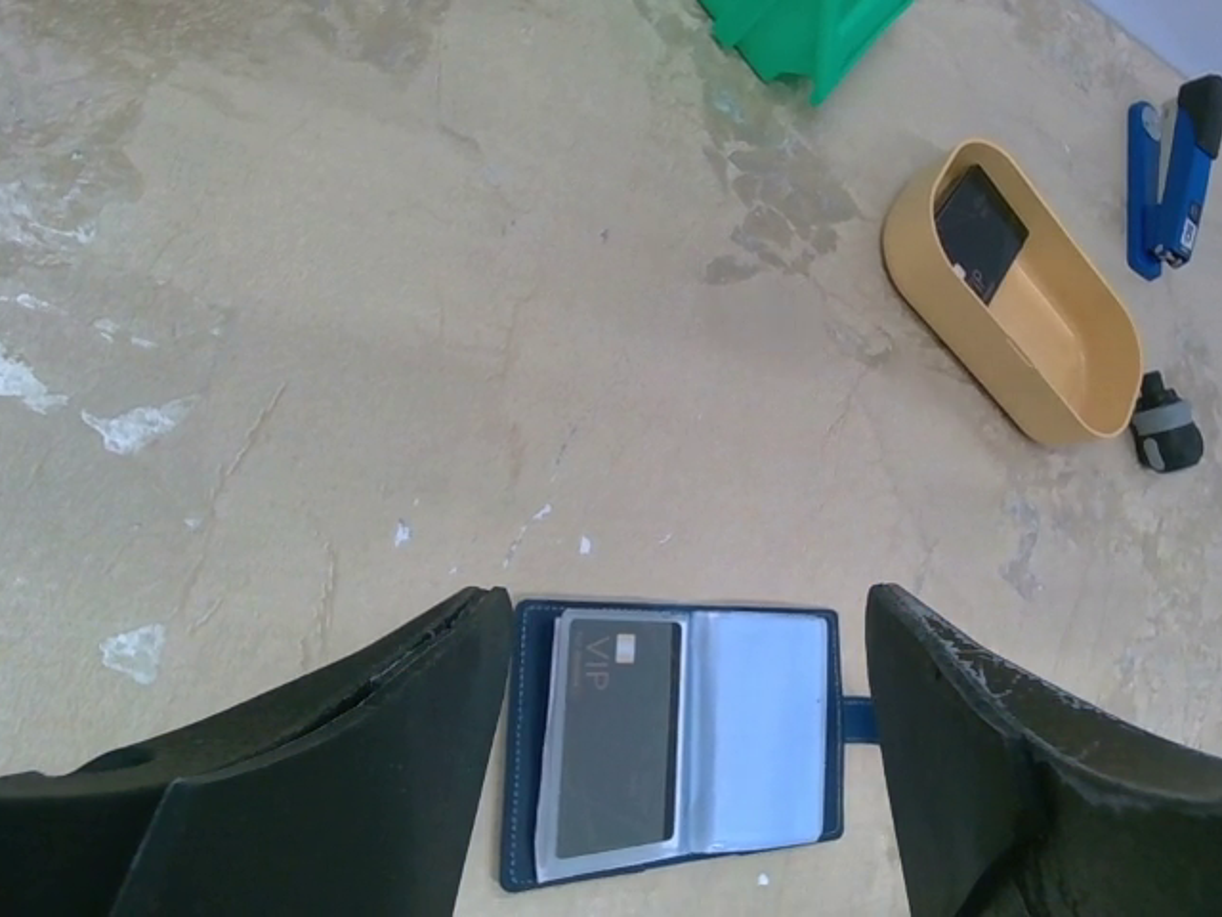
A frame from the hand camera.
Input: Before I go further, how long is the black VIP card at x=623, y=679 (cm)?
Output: 8.4 cm.
